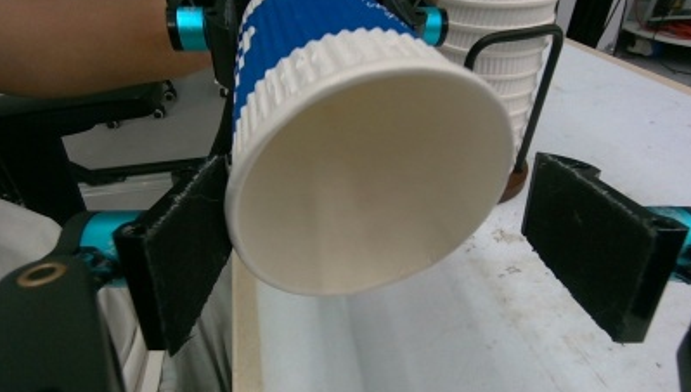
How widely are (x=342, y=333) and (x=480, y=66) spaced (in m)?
0.184

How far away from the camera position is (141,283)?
0.070 m

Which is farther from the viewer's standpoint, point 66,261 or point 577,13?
point 577,13

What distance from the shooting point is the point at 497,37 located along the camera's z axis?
21.6cm

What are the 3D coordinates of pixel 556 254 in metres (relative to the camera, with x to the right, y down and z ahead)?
(0.052, 0.014, 0.091)

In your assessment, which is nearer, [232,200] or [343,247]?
[232,200]

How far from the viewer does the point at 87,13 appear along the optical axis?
1.040ft

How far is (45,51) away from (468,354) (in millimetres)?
398

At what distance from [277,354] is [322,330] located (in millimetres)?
27

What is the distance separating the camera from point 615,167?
32.0 centimetres

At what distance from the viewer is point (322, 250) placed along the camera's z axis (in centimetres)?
11.0

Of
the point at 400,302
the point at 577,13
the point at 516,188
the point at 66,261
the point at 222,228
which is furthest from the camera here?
the point at 577,13

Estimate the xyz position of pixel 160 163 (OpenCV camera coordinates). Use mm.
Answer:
(-717, -124, 1458)

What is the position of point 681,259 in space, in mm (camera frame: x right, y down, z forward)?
(63, 12, 69)

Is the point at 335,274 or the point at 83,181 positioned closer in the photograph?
the point at 335,274

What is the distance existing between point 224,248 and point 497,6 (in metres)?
0.209

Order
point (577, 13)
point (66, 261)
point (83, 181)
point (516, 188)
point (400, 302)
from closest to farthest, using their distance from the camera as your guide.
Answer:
point (66, 261)
point (400, 302)
point (516, 188)
point (577, 13)
point (83, 181)

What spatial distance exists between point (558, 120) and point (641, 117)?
8.9cm

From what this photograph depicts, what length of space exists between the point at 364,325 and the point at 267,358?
5.5 cm

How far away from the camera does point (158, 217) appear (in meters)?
0.074

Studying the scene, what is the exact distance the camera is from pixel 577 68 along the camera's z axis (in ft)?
1.661

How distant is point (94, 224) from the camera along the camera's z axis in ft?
0.269

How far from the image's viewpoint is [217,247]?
9.2 cm
